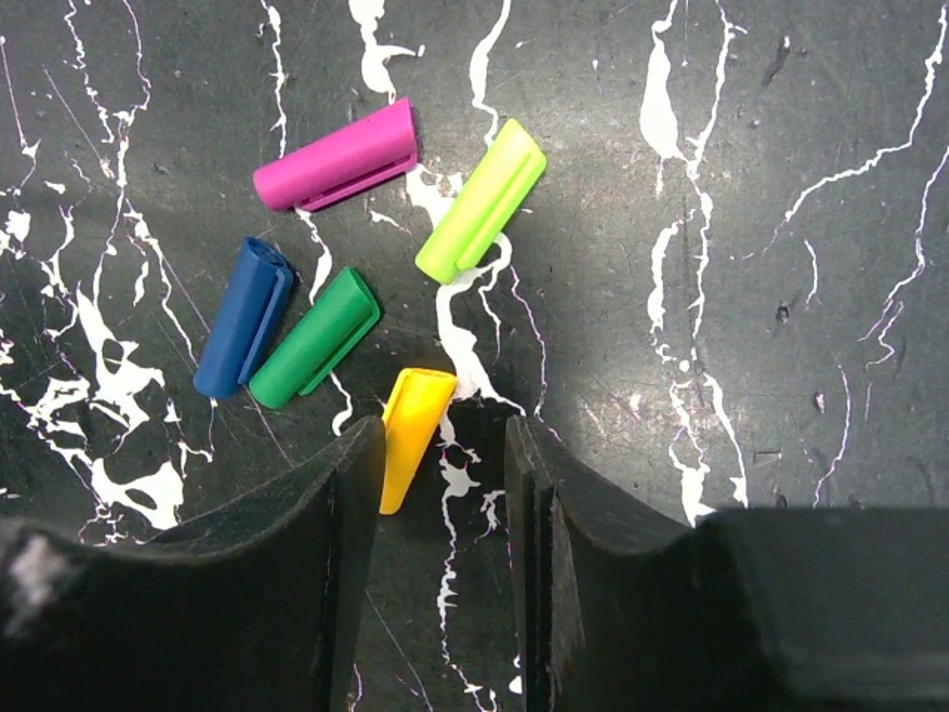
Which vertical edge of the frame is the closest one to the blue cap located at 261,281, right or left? left
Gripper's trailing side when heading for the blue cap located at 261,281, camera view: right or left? right
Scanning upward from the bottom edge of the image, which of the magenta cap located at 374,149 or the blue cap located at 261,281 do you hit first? the blue cap
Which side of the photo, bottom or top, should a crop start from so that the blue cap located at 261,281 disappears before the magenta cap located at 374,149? bottom
